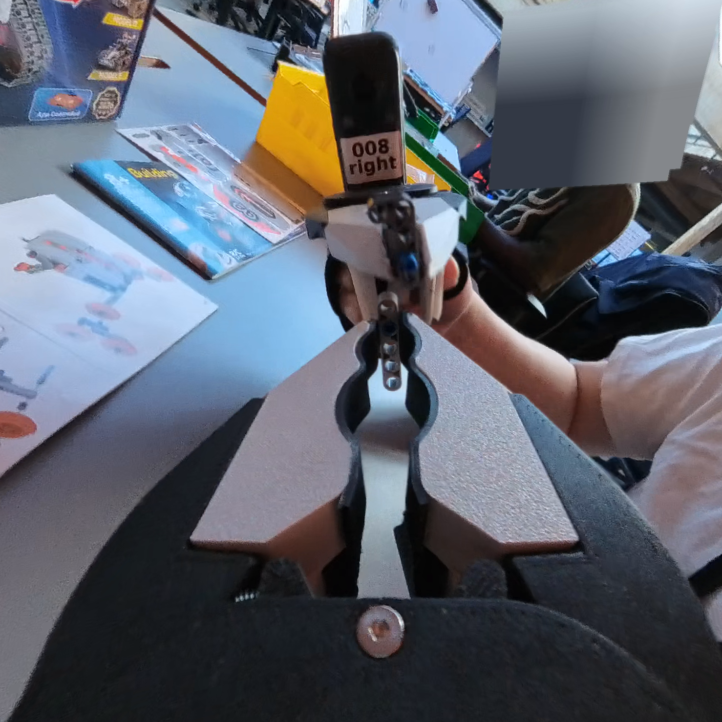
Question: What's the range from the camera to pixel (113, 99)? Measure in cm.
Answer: 36.1 centimeters

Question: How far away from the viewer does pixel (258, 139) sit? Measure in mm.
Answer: 564 millimeters

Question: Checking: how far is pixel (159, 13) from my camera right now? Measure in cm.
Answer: 71.2 centimeters

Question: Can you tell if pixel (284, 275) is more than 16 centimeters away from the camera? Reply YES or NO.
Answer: YES

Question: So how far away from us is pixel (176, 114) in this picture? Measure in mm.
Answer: 469 millimeters

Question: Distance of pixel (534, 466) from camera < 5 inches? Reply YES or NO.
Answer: YES

